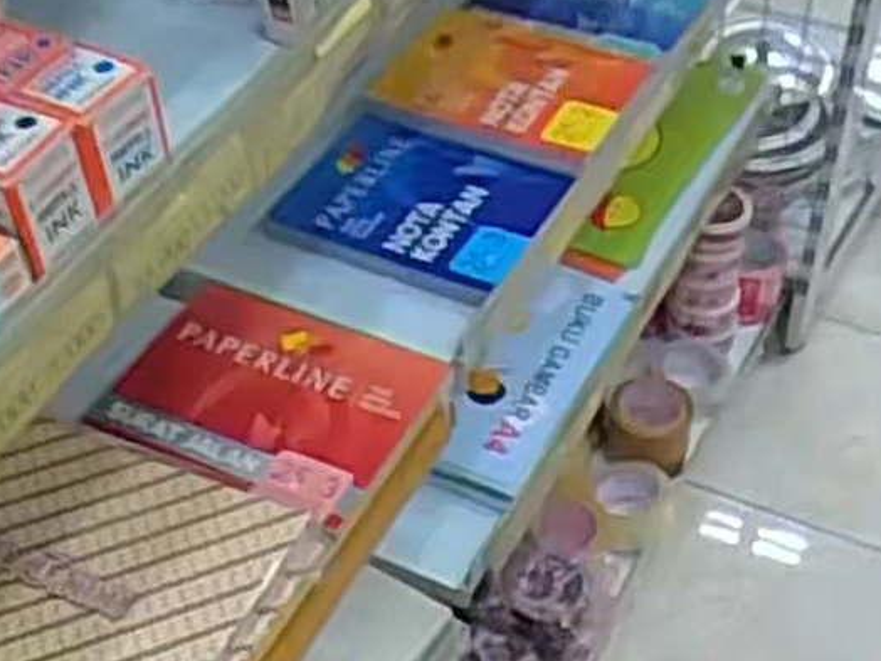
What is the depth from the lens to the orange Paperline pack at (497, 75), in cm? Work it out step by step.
Opposite edges: (401, 50), (622, 112)
Physical size across the view ≈ 20.0 cm
Size in the image = √((622 − 401)² + (112 − 50)²) = 230 px
Focal length ≈ 1340 px
Depth = focal length × physical size ÷ size in the image = 1340 × 20.0 ÷ 230 = 116.5 cm
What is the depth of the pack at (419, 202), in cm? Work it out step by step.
Opposite edges: (267, 216), (571, 178)
Physical size across the view ≈ 24.6 cm
Size in the image = √((571 − 267)² + (216 − 178)²) = 306 px
Depth = focal length × physical size ÷ size in the image = 1340 × 24.6 ÷ 306 = 107.7 cm
